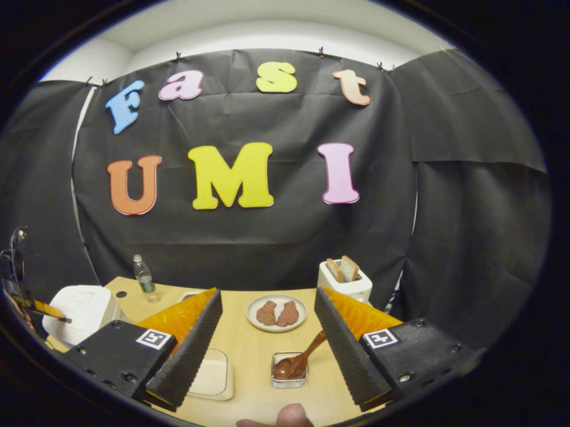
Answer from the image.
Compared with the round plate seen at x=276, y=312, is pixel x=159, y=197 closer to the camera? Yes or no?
No.

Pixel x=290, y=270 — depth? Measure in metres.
0.851 metres.

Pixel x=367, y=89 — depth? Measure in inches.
31.2 inches.

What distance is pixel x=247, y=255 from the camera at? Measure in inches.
32.1 inches.

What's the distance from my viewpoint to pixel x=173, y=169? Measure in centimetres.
71.8 centimetres.

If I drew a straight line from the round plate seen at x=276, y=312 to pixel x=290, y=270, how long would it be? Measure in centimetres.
30.0 centimetres.

